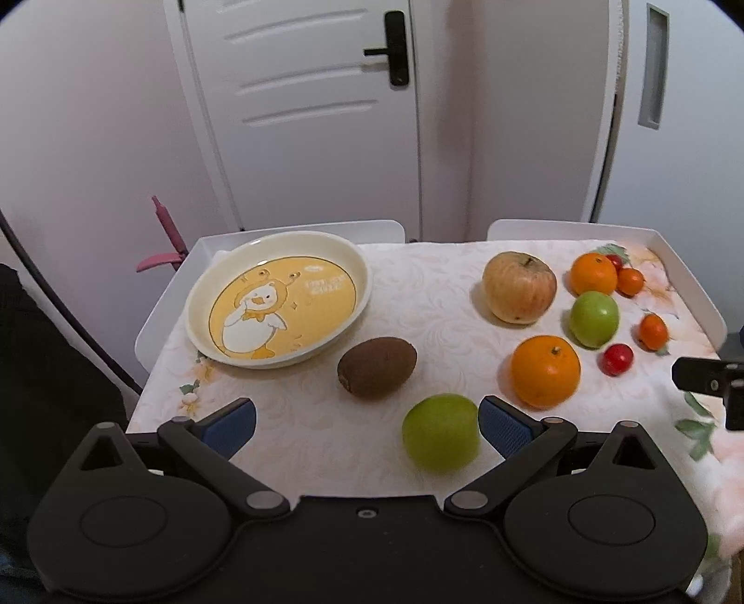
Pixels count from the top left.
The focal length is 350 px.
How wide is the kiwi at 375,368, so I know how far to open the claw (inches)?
1.8 in.
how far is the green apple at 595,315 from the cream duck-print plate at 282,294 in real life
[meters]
0.327 m.
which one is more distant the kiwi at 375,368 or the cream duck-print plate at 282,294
The cream duck-print plate.
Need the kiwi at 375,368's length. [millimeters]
68 mm.
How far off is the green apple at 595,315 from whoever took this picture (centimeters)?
27.6 cm.
